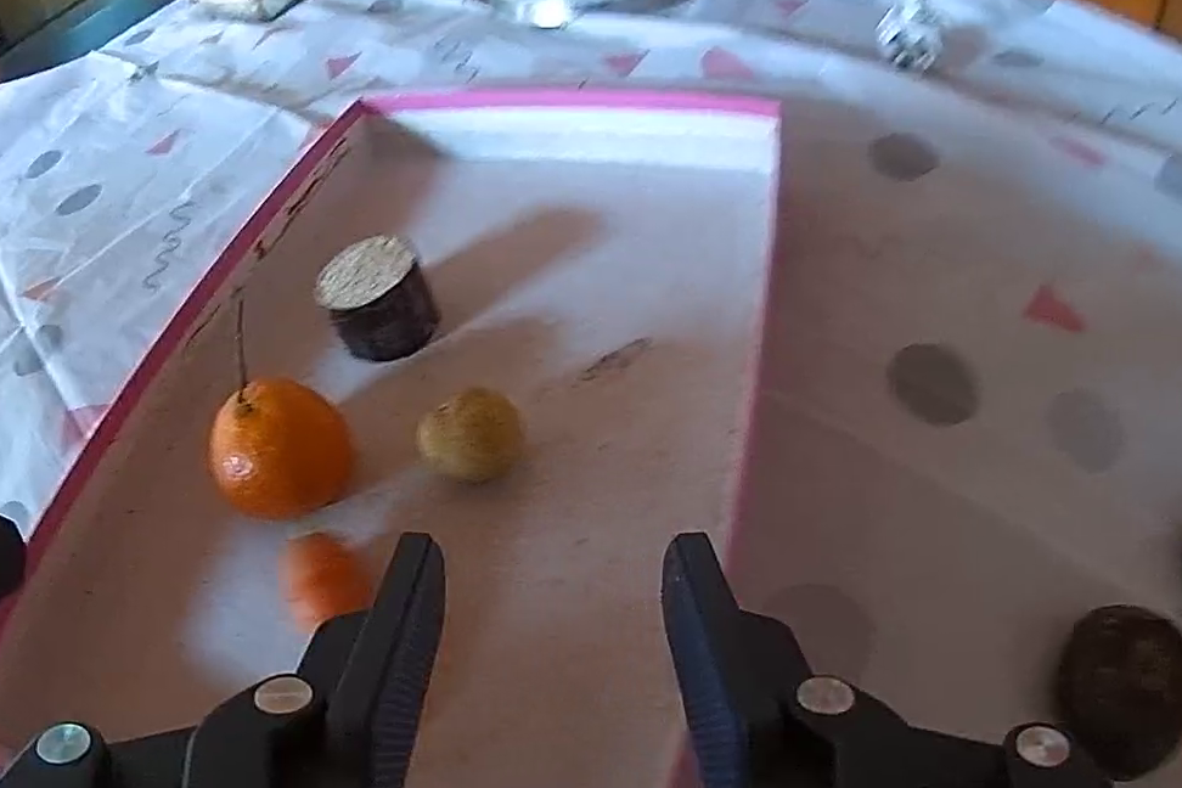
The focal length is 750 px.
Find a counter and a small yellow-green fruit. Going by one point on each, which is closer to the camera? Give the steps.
Counter: at (995, 187), depth ≈ 25.6 cm
Small yellow-green fruit: at (468, 437), depth ≈ 19.3 cm
Comparison: 19.3 < 25.6
Closer: small yellow-green fruit
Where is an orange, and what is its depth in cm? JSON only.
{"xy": [280, 449], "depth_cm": 18.8}
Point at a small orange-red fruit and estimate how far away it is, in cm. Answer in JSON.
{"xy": [326, 577], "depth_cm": 17.6}
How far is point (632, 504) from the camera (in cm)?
19.5
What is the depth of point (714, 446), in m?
0.202
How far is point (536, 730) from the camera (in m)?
0.158
